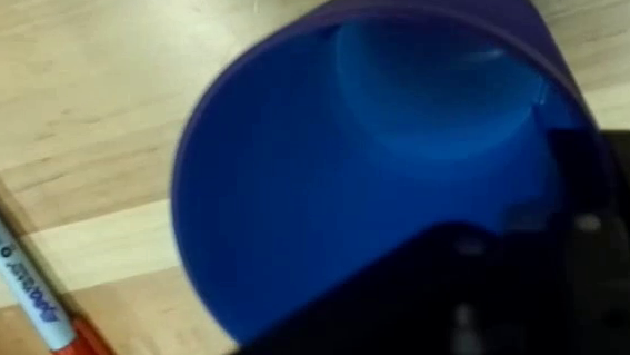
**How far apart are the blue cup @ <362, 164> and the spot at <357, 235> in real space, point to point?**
The Euclidean distance from the blue cup @ <362, 164> to the spot at <357, 235> measures 2.7 centimeters.

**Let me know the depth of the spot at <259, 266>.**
Relative to the camera, the spot at <259, 266> sits at a depth of 17.7 centimeters.

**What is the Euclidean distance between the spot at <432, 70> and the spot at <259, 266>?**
The distance from the spot at <432, 70> to the spot at <259, 266> is 8.9 centimeters.

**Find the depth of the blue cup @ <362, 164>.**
Measured from the camera, the blue cup @ <362, 164> is 22.1 centimeters away.

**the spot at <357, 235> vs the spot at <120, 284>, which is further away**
Of the spot at <357, 235> and the spot at <120, 284>, the camera is farther from the spot at <120, 284>.

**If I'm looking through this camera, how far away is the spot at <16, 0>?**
The spot at <16, 0> sits 26.3 centimeters from the camera.

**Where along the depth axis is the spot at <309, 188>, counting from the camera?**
The camera sees the spot at <309, 188> at a depth of 20.1 centimeters.

